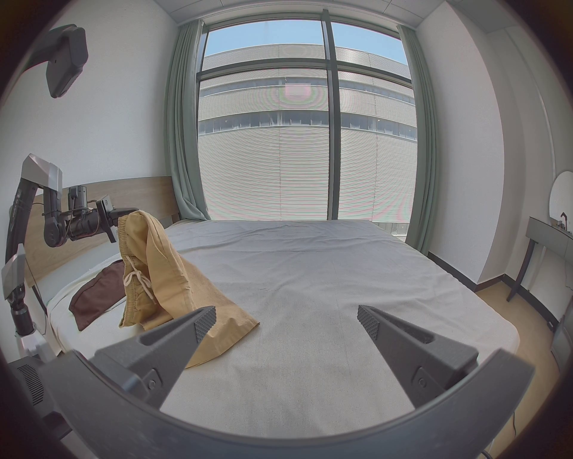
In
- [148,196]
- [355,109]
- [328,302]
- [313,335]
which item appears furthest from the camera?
[355,109]

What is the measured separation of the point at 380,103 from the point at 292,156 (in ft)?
3.594

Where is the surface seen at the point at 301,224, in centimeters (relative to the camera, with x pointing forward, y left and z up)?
(129.3, -13.0, 3.9)

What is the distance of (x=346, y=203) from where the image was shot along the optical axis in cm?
143.1

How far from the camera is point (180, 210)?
1.374 m

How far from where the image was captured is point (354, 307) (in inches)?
16.15

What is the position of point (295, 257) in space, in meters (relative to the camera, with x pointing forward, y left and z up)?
(0.748, -0.047, -0.135)

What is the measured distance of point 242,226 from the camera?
1.236 m

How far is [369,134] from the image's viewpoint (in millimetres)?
1232

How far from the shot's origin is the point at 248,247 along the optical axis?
86.2cm

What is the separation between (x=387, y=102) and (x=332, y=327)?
1959mm

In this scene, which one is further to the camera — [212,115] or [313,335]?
[212,115]

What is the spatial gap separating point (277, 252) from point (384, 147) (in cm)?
144.2

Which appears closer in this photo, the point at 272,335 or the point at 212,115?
the point at 272,335

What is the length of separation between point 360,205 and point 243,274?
50.94 inches

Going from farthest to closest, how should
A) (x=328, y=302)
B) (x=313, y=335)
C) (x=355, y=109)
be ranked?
(x=355, y=109) > (x=328, y=302) > (x=313, y=335)

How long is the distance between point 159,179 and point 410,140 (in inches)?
99.52

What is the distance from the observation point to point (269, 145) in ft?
4.450

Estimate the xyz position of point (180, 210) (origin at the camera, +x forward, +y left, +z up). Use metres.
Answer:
(1.374, 1.074, 0.192)

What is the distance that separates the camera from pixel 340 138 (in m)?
1.248

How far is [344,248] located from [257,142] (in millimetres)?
1217

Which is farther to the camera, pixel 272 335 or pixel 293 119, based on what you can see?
pixel 293 119

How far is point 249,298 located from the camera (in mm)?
472
